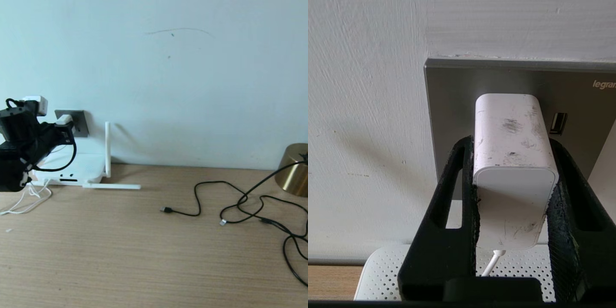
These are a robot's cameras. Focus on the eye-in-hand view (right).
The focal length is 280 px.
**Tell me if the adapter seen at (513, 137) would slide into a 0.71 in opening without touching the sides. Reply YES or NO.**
NO.

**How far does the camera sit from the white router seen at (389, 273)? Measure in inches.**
Depth: 8.0 in.

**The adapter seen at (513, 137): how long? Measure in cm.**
Probably 7.1 cm.

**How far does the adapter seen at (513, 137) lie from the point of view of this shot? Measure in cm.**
It's 10.3 cm away.

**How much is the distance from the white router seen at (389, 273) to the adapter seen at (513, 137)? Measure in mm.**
Around 158 mm, point to point.

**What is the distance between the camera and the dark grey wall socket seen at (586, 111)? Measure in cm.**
The camera is 12.7 cm from the dark grey wall socket seen at (586, 111).

